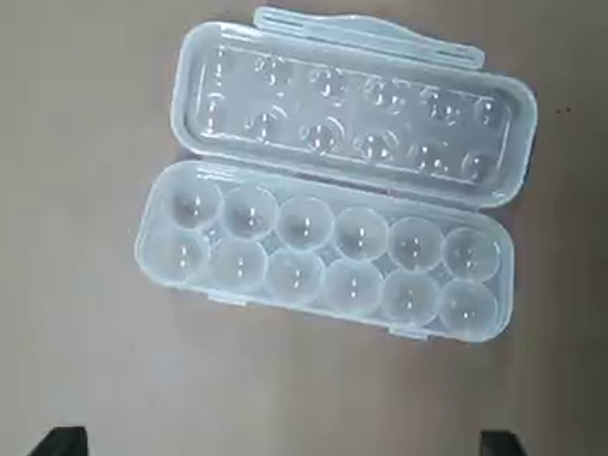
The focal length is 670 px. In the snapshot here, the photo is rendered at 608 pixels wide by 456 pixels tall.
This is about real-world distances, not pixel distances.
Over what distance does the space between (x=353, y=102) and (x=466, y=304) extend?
0.643 ft

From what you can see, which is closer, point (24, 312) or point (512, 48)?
point (512, 48)

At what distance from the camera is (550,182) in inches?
22.57

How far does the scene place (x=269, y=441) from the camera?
1.996ft

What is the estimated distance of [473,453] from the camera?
60.4 cm

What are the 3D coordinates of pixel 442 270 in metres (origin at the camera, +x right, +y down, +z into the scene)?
(0.118, 0.036, 0.563)

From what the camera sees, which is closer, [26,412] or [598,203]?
[598,203]

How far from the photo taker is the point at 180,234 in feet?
1.824

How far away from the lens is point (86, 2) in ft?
1.854

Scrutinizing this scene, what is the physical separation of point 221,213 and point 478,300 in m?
0.228

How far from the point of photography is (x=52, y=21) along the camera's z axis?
1.863 ft

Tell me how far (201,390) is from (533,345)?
302mm

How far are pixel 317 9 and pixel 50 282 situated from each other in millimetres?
335

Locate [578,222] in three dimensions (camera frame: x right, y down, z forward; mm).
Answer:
(241, -5, 577)

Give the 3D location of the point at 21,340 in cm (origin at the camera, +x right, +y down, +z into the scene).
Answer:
(-25.4, 10.1, 60.5)

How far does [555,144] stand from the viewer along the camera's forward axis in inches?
22.41

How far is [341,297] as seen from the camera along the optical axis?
548 mm

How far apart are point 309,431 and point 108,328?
20.3 centimetres

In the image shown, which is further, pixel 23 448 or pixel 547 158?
pixel 23 448

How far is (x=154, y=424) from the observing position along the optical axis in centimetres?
61.1

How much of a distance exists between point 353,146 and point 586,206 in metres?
0.211
